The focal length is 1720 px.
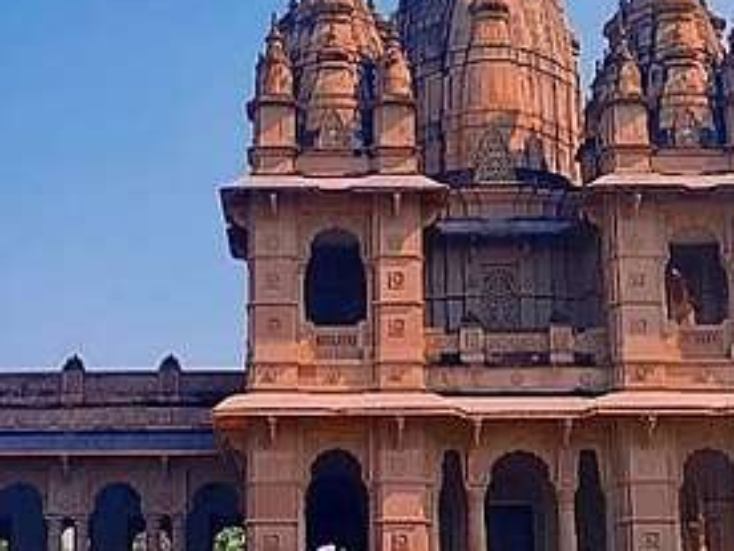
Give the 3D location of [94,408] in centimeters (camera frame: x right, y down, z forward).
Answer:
(-573, 279, 3622)

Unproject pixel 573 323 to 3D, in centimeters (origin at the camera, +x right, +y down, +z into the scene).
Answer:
(431, 100, 3618)

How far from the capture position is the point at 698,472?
116ft

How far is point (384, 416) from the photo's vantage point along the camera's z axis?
3211 centimetres

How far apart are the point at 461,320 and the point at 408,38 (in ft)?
29.5

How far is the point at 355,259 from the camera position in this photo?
37.2m

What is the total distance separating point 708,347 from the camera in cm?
3354

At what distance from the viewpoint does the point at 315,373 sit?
3335 cm

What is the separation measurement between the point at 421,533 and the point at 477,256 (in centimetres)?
723

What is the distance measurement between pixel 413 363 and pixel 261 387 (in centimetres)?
296

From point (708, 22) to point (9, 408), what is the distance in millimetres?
17342

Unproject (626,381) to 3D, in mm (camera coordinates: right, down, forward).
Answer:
(4944, 2025, 33026)

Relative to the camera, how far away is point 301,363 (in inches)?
1314

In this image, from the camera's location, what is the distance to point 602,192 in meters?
34.1

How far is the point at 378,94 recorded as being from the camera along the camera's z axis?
35186 mm

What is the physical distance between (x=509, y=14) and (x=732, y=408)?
12.3m

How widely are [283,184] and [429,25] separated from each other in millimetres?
9529

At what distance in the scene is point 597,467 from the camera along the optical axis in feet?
114
